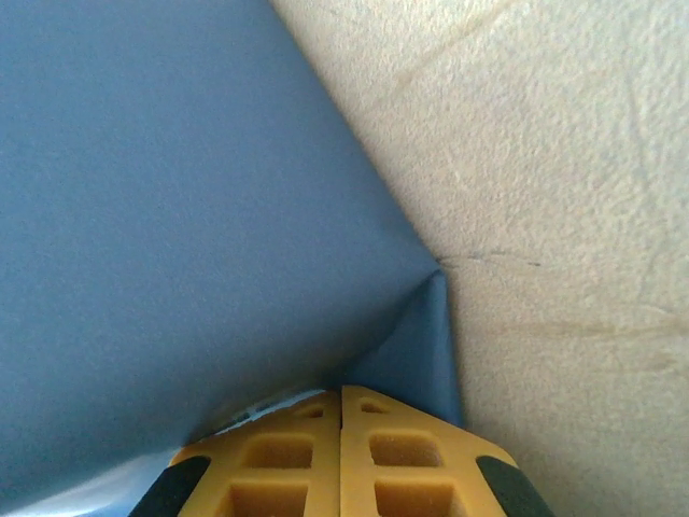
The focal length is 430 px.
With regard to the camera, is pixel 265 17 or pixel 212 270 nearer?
pixel 212 270

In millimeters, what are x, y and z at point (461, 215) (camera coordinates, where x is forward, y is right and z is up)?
(69, 19, 7)

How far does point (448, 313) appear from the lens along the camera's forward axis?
0.077 m

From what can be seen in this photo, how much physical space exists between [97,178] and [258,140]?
0.027 m

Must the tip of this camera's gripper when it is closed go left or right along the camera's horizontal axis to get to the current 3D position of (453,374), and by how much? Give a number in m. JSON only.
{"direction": "right", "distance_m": 0.020}

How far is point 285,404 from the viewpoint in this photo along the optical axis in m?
0.085

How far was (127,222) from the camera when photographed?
0.207ft

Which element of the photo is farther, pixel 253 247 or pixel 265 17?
pixel 265 17

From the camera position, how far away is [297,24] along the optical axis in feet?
0.295

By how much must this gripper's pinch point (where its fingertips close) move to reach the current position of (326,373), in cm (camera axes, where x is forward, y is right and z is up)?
(-1.4, -0.4, 1.2)

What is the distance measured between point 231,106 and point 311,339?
0.150 feet

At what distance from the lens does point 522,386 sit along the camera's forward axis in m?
0.069

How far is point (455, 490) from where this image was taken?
5.8 centimetres

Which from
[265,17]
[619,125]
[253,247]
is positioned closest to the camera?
[619,125]

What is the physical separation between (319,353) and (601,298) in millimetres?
42

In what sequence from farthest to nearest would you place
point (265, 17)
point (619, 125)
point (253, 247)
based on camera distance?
point (265, 17) > point (253, 247) > point (619, 125)

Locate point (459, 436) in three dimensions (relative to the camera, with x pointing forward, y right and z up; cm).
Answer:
(7.0, 1.9, -3.0)

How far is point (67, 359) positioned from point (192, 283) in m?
0.018

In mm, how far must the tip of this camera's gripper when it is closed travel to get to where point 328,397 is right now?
8

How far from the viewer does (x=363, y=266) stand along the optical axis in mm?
72

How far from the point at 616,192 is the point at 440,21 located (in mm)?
35

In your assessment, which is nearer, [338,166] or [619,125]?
[619,125]

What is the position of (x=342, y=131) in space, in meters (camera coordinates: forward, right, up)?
(0.084, 0.000, 0.025)

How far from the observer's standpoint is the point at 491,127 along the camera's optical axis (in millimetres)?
60

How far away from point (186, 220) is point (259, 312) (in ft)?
0.062

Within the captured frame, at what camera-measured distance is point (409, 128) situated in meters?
0.073
